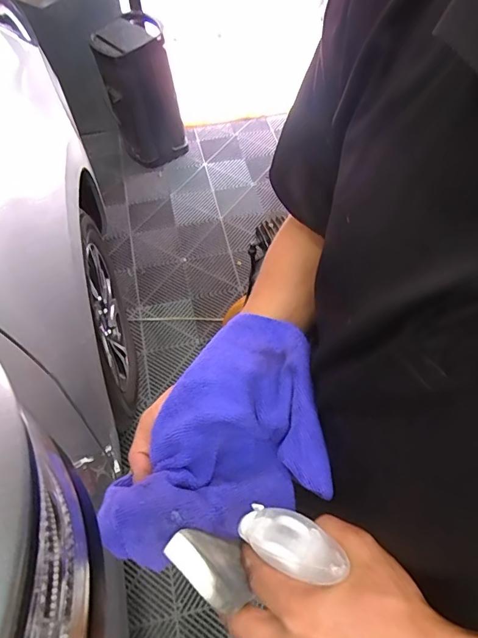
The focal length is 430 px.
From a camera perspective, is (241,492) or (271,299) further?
(271,299)

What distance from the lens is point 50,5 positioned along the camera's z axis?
6.009 feet

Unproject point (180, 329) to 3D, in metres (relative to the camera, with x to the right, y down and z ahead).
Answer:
(-0.203, 0.037, 1.505)

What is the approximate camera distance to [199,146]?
6.325ft

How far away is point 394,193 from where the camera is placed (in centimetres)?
21.4

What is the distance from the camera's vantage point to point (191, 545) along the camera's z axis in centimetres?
29.8

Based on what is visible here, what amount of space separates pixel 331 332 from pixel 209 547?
175 millimetres

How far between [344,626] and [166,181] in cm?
180.3

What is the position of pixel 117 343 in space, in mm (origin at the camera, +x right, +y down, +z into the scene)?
(-368, 75, 1313)

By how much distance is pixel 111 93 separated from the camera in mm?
1635

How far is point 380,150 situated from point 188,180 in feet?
5.671

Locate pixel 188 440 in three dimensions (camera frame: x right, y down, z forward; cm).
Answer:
(-3.9, 9.4, 33.4)

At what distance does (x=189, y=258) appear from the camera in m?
1.653

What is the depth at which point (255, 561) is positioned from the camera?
0.989 feet

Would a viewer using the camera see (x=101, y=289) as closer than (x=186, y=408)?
No

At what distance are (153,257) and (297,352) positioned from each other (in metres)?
1.353

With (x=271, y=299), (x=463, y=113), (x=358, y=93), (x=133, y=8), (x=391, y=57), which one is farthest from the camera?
(x=133, y=8)

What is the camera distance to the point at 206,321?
1523 mm

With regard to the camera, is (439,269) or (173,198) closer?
(439,269)

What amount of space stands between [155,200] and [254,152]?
0.547m

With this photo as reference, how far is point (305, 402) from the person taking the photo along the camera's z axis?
13.87 inches

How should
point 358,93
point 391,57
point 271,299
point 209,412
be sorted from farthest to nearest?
1. point 271,299
2. point 209,412
3. point 358,93
4. point 391,57

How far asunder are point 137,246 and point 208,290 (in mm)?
340
